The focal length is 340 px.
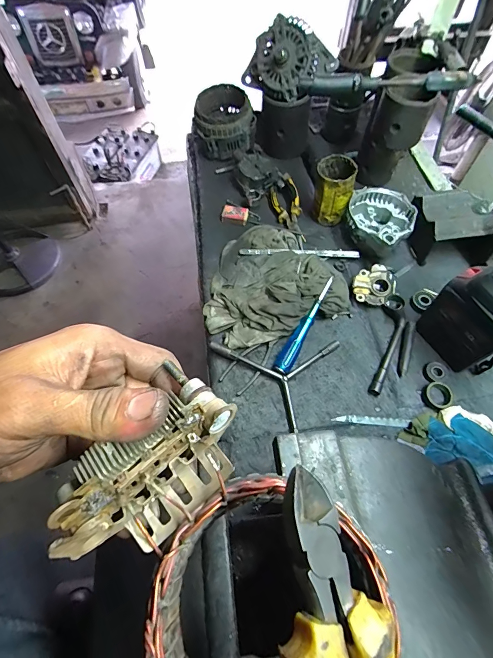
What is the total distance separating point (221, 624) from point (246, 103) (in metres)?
0.872

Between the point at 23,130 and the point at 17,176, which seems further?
the point at 17,176

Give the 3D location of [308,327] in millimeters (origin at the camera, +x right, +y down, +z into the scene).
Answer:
(105, -3, 578)

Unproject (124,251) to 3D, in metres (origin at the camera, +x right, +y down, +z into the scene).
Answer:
(-0.659, -0.419, 1.846)

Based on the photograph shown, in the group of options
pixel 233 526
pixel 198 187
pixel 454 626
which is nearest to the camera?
pixel 454 626

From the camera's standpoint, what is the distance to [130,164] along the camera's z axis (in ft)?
7.435

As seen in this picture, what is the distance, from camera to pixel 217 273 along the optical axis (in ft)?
2.200

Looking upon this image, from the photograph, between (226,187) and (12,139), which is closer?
(226,187)

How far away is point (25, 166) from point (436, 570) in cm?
202.5

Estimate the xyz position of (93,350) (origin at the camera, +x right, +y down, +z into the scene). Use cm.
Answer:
(-8.2, 1.2, 18.3)

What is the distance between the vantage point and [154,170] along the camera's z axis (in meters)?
2.425

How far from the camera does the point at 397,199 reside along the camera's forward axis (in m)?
0.678

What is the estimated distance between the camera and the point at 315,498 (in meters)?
0.142

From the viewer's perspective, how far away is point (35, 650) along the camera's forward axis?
0.276m

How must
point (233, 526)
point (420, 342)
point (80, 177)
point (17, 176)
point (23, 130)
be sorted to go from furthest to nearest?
point (80, 177) > point (17, 176) > point (23, 130) > point (420, 342) > point (233, 526)

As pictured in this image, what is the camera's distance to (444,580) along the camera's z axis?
22.2 centimetres

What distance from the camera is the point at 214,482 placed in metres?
0.183

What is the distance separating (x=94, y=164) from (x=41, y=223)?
0.593m

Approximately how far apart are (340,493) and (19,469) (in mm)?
194

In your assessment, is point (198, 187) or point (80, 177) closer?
point (198, 187)

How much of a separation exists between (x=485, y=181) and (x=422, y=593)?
0.920m

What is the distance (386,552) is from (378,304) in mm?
456

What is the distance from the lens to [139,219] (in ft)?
6.449
